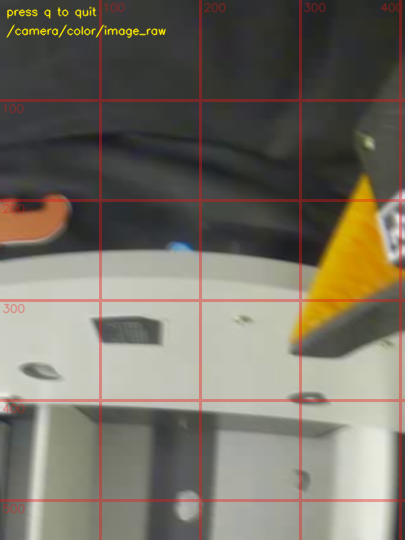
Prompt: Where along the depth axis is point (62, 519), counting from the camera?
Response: 16.1 inches

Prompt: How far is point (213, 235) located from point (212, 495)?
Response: 21.1 inches

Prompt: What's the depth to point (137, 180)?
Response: 36.0 inches

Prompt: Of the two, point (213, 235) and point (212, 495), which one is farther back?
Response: Point (213, 235)

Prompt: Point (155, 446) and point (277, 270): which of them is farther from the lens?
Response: Point (155, 446)

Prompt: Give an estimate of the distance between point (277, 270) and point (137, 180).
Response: 30.3 inches

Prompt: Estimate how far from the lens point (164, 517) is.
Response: 22.7 inches

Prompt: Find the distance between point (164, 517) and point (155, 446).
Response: 4.9 inches

